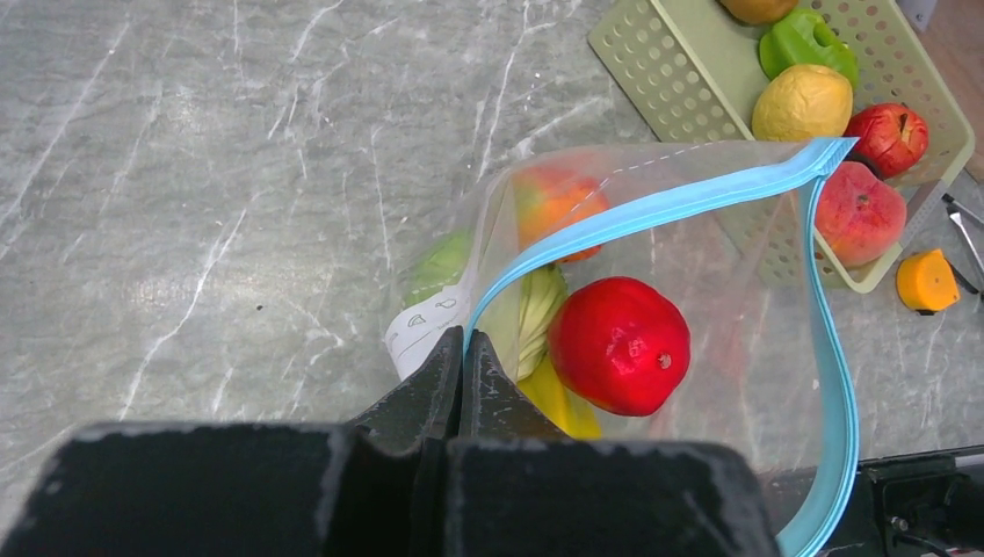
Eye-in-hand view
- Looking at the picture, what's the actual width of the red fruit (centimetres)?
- 7.1cm.
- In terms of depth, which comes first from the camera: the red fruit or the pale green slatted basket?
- The red fruit.
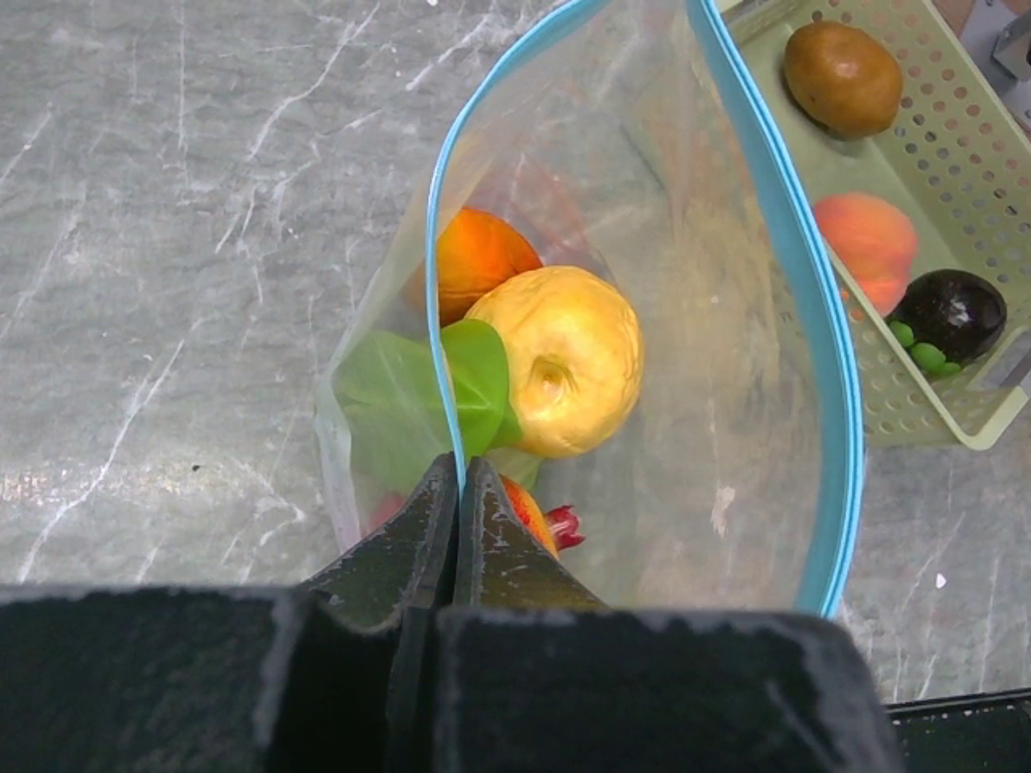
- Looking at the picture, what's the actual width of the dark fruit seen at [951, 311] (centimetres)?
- 6.4cm.
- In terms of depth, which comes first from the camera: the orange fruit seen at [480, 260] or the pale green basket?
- The orange fruit.
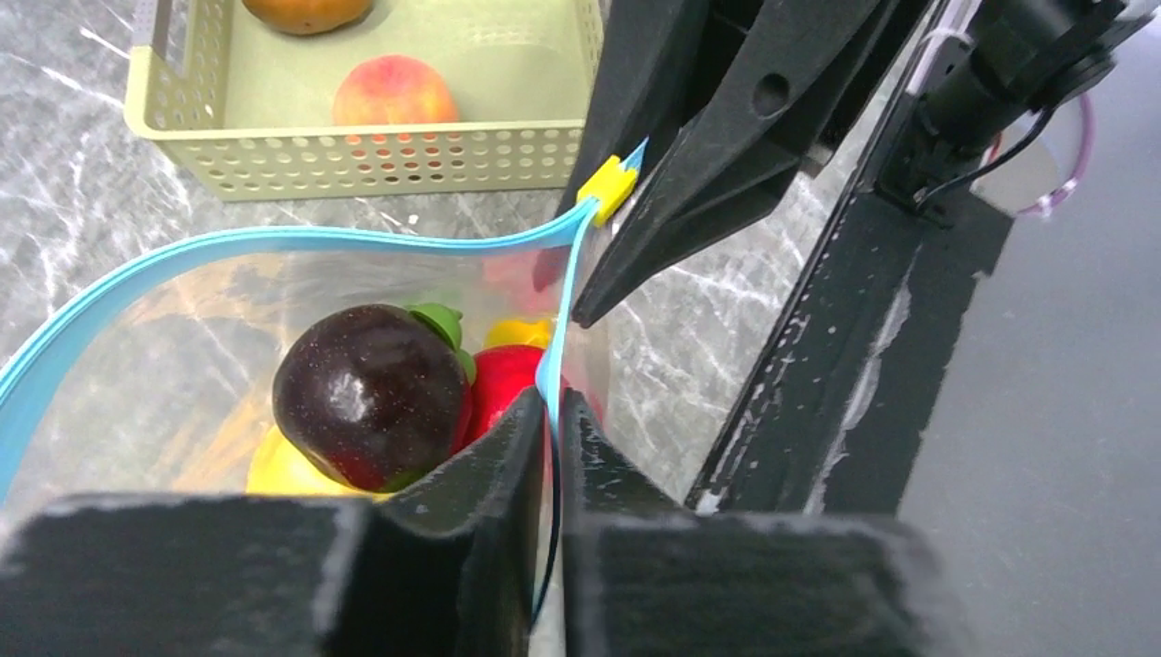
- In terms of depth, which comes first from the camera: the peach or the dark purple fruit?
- The dark purple fruit.
